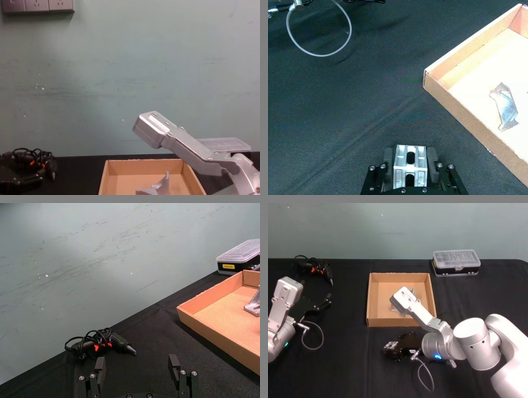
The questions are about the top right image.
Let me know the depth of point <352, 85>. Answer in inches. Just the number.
9.5

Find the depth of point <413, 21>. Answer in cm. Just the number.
30.3

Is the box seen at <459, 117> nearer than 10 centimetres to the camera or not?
nope

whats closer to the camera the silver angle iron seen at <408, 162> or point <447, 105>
silver angle iron seen at <408, 162>

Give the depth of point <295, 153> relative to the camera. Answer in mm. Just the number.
199

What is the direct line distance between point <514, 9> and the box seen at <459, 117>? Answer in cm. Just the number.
19.4

